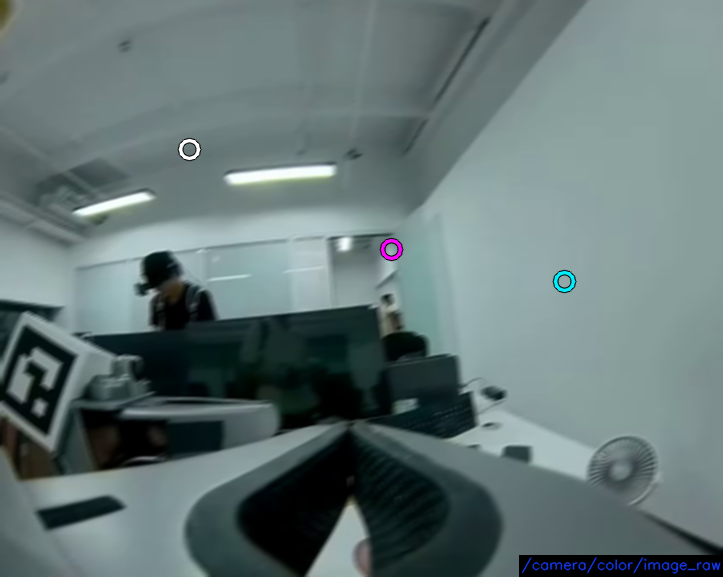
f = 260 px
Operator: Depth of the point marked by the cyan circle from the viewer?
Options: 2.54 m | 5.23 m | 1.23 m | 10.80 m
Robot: 1.23 m
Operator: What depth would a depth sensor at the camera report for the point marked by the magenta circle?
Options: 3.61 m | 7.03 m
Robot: 3.61 m
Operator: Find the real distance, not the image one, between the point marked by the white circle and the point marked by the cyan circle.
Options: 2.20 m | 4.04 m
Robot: 4.04 m
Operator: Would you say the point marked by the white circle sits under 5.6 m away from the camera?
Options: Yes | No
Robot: Yes
